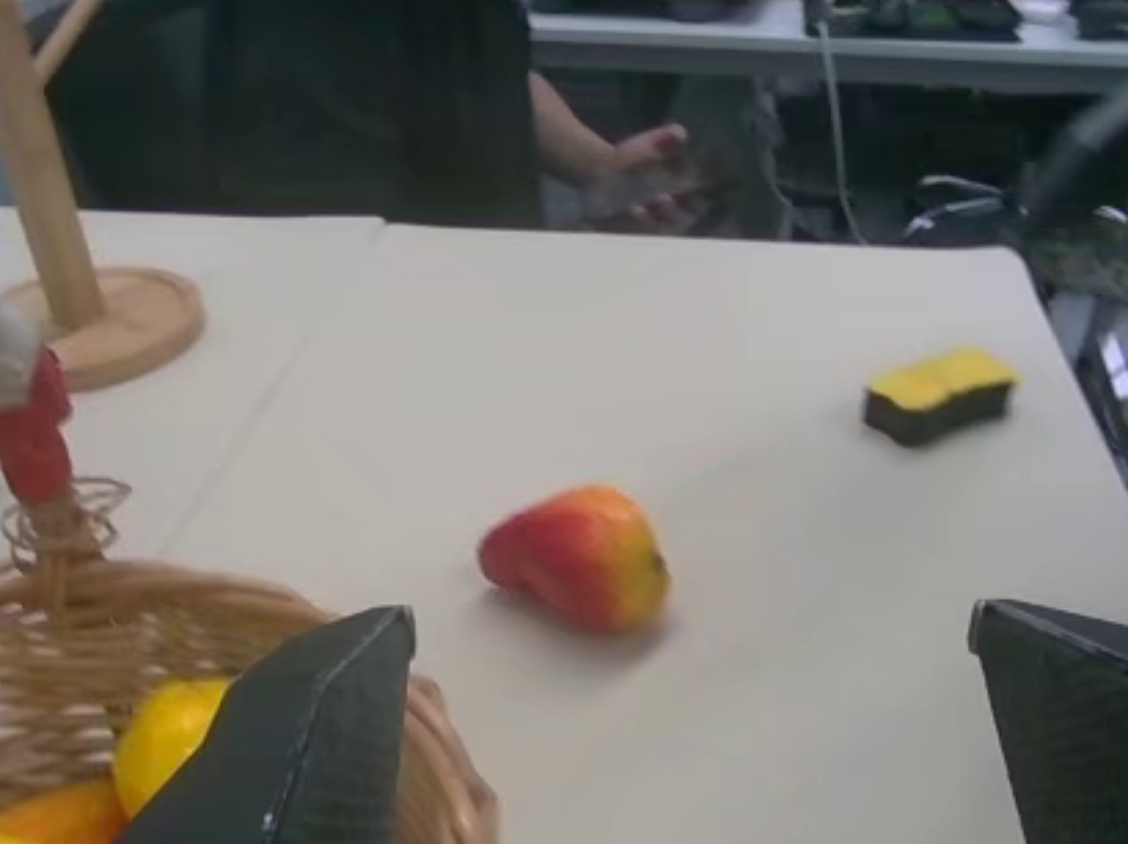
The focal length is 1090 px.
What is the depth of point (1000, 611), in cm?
10.3
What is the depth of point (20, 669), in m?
0.29
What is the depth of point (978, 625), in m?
0.11
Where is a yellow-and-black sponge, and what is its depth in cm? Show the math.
Location: (939, 394)
Endpoints: (864, 422), (1013, 372)
Size in the image = √((1013 − 864)² + (422 − 372)²) = 157 px
Actual size ≈ 7.8 cm
Distance = focal length × actual size ÷ size in the image = 1090 × 7.8 ÷ 157 = 54.2 cm
